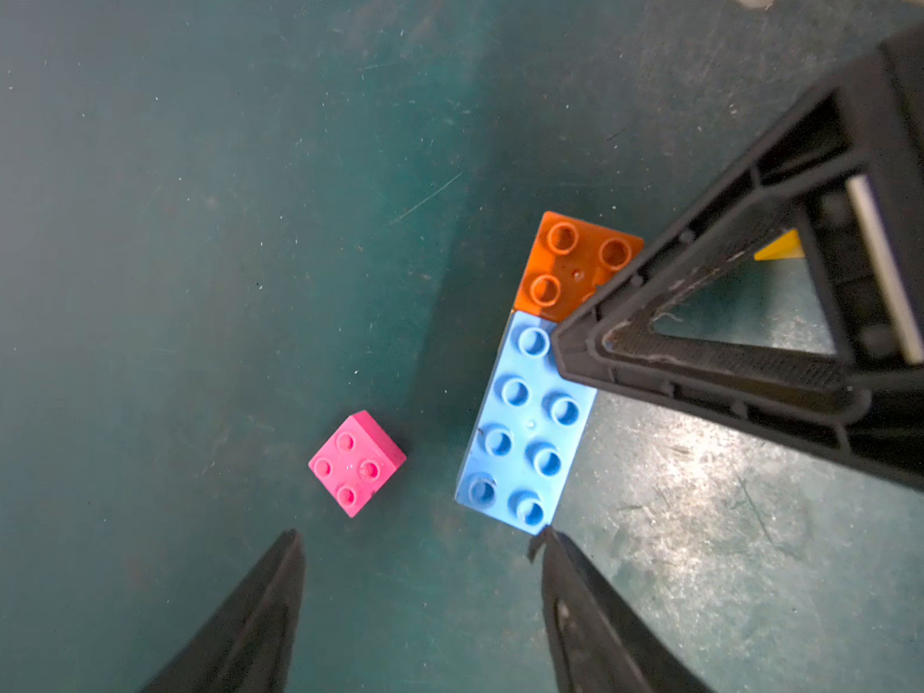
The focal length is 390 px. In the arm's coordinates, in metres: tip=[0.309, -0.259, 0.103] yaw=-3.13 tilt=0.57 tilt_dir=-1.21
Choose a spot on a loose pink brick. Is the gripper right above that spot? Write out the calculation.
Loose pink brick: at (357, 462)
Where the gripper would land: (464, 465)
Offset right in the picture ≈ -0.047 m
Offset up in the picture ≈ 0.003 m
Picture right, in the arm's axes = (cos(yaw), sin(yaw)) = (cos(-3.13), sin(-3.13)) = (-1.000, -0.012)
Picture up, in the arm's axes = (-sin(yaw), cos(yaw)) = (0.012, -1.000)
Move = offset right × picture right + offset up × picture up = -0.047 × (-1.000, -0.012) + 0.003 × (0.012, -1.000) = (0.047, -0.002) m
Target = tip + move = (0.309, -0.259) + (0.047, -0.002) = (0.356, -0.261) m
Length of the move = √(0.047² + (-0.002)²) = 0.047 m
Lined up (within 0.02 m)? 0.047 ≥ 0.02, so no
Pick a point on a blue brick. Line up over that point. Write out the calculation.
Blue brick: at (527, 438)
Where the gripper would land: (464, 465)
Offset right in the picture ≈ 0.026 m
Offset up in the picture ≈ 0.022 m
Picture right, in the arm's axes = (cos(yaw), sin(yaw)) = (cos(-3.13), sin(-3.13)) = (-1.000, -0.012)
Picture up, in the arm's axes = (-sin(yaw), cos(yaw)) = (0.012, -1.000)
Move = offset right × picture right + offset up × picture up = 0.026 × (-1.000, -0.012) + 0.022 × (0.012, -1.000) = (-0.026, -0.022) m
Target = tip + move = (0.309, -0.259) + (-0.026, -0.022) = (0.283, -0.281) m
Length of the move = √((-0.026)² + (-0.022)²) = 0.034 m
Lined up already (within 0.02 m)? 0.034 ≥ 0.02, so no
